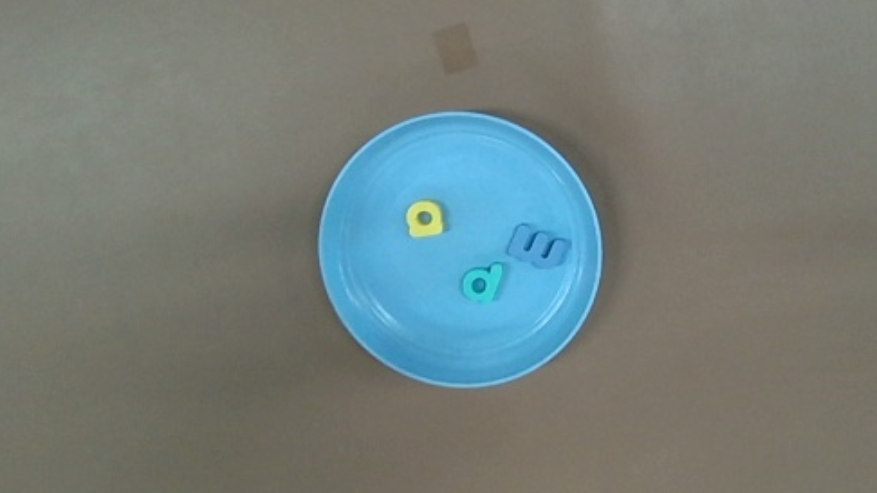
**Question:** Could a parallel gripper set to 400 mm close around the blue plate?
Options: No | Yes
**Answer:** Yes

